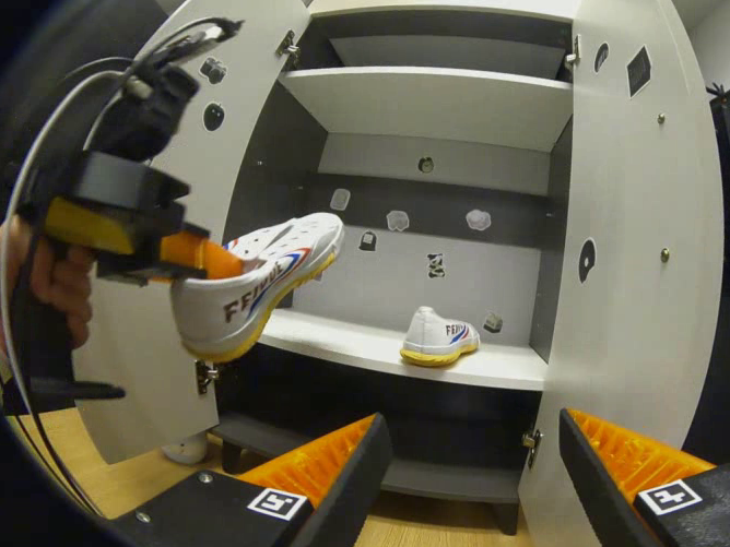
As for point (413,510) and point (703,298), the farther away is point (413,510).
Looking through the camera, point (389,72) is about 435 millimetres away.
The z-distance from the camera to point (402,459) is 534 millimetres.
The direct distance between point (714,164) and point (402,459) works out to 626 millimetres.
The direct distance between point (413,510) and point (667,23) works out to 774 millimetres.
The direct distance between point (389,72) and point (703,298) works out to 501 millimetres.
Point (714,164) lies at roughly 91 millimetres from the camera.
